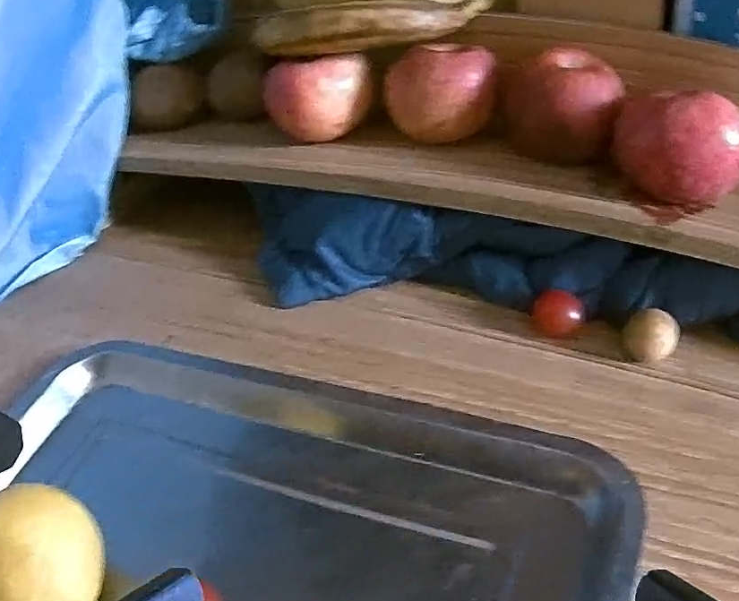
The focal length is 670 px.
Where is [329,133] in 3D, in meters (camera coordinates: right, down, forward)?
(-0.024, -0.099, 0.388)

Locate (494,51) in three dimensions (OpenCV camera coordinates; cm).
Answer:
(7.2, -15.3, 38.4)

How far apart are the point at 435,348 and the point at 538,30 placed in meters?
0.200

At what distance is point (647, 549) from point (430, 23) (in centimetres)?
28.1

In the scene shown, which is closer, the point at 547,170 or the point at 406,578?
the point at 406,578

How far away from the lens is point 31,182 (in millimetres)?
397

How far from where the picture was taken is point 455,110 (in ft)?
1.154

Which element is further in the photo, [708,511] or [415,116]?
[415,116]

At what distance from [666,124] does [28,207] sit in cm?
37.7

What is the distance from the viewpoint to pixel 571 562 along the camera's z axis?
226 millimetres

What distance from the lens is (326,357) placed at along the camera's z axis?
34.2cm

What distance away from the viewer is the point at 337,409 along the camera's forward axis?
0.954 ft

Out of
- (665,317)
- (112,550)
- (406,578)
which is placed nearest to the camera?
(406,578)

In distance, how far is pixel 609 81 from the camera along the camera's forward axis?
323 mm

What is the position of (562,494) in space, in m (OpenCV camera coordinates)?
(0.077, 0.076, 0.250)

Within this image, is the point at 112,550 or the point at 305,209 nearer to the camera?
the point at 112,550

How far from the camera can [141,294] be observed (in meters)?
0.411

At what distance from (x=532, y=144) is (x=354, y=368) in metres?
0.150

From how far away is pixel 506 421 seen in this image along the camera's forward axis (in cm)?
27.1

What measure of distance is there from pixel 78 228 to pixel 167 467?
0.242 meters

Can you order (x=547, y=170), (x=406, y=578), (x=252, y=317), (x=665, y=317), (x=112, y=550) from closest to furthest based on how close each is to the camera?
(x=406, y=578), (x=112, y=550), (x=665, y=317), (x=547, y=170), (x=252, y=317)

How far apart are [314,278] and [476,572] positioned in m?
0.200

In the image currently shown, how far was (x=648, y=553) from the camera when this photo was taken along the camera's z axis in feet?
0.738
